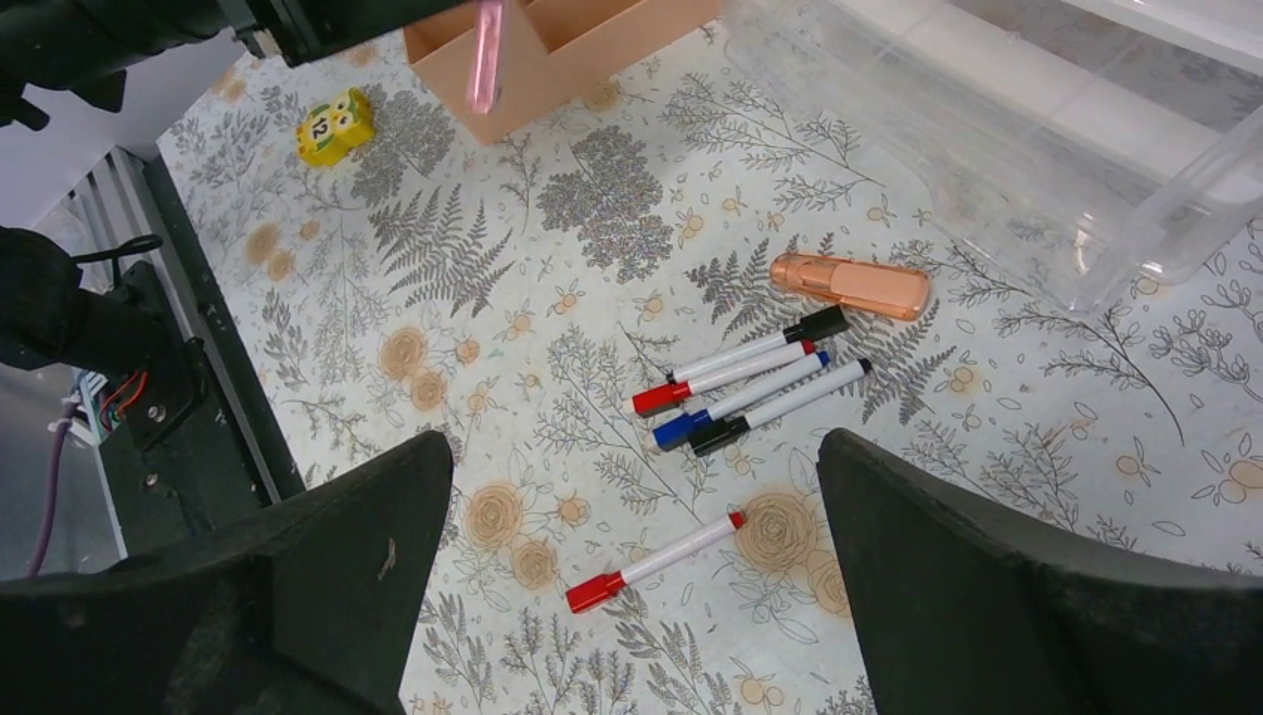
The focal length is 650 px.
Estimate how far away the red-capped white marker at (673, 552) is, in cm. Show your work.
True span ~ 10.6 cm
Endpoints: (570, 604), (744, 517)
Span in the image = sqrt((744 - 570)**2 + (604 - 517)**2) = 195 px
Depth = focal length * true span / span in the image = 650 * 10.6 / 195 = 35.3 cm
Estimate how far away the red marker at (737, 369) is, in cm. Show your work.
True span ~ 11.1 cm
Endpoints: (626, 411), (812, 342)
Span in the image = sqrt((812 - 626)**2 + (411 - 342)**2) = 198 px
Depth = focal length * true span / span in the image = 650 * 11.1 / 198 = 36.4 cm
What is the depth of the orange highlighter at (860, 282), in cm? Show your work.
True span ~ 8.5 cm
Endpoints: (773, 261), (926, 299)
Span in the image = sqrt((926 - 773)**2 + (299 - 261)**2) = 158 px
Depth = focal length * true span / span in the image = 650 * 8.5 / 158 = 35.0 cm
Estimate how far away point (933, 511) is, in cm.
9.3
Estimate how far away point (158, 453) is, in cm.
51.9
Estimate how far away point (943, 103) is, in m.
0.324
